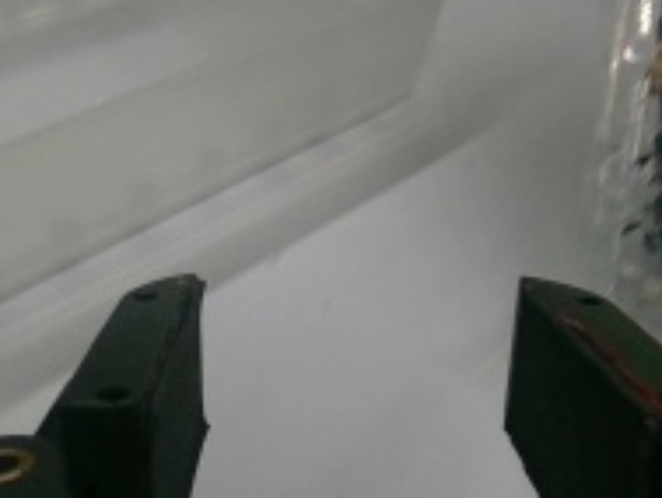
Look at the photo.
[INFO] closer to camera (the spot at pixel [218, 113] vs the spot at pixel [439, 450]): the spot at pixel [439, 450]
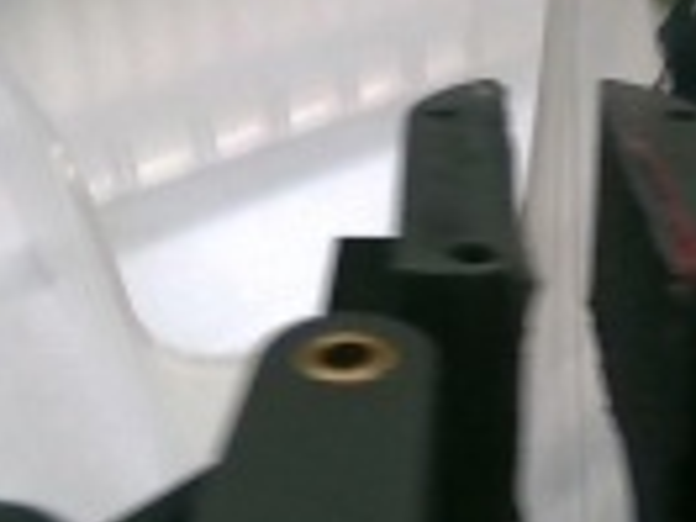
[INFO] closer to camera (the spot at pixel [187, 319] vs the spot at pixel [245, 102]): the spot at pixel [187, 319]
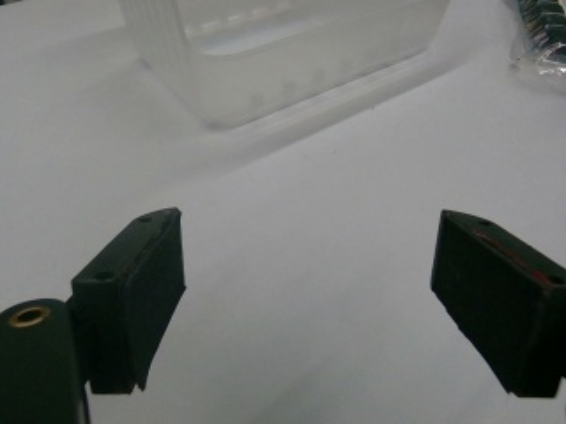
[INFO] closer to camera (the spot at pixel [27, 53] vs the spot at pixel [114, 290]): the spot at pixel [114, 290]
